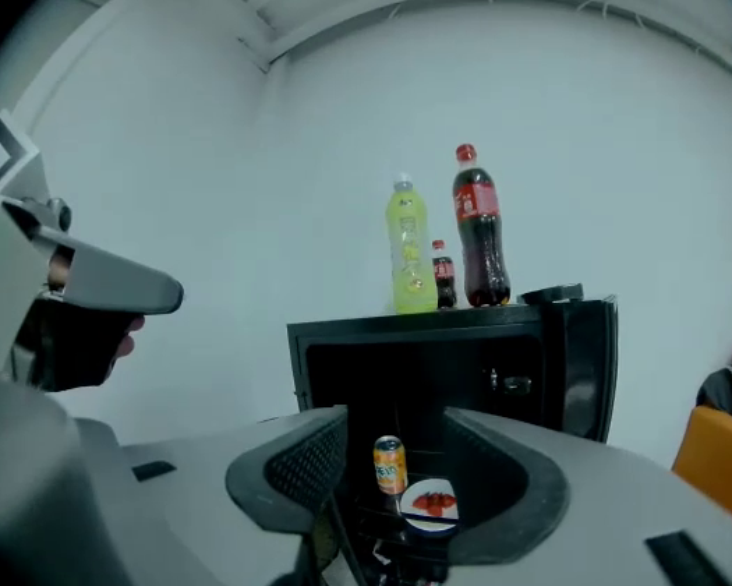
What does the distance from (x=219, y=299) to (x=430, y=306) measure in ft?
2.730

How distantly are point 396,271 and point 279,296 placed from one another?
69.9 centimetres

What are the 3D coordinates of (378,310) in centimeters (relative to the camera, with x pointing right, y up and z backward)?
(4.1, -5.7, -68.9)

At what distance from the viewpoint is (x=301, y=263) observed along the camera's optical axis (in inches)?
32.40

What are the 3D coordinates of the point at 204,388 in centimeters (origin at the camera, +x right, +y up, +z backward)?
(-60.4, -33.8, -64.6)

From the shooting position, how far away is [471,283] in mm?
256

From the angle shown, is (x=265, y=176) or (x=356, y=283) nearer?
(x=356, y=283)

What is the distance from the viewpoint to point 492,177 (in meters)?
0.546

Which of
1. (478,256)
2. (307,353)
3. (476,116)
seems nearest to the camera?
(478,256)

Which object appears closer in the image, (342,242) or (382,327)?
(382,327)

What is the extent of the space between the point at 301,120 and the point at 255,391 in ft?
4.269

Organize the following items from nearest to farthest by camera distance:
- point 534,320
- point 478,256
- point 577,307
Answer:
point 577,307 < point 534,320 < point 478,256

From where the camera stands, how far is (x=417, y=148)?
65.0cm

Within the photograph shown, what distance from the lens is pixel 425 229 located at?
0.972 ft

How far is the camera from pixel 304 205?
0.831 metres

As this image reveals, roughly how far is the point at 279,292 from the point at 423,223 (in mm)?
734

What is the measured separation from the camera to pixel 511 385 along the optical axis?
21.8 cm

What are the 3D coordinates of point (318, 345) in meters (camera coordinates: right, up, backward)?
(-0.071, -0.076, -0.304)

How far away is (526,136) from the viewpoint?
0.494 meters

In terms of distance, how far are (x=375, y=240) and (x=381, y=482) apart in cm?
66.6

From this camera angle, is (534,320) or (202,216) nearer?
(534,320)

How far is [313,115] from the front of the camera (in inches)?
33.57

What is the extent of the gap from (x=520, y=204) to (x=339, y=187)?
632 mm
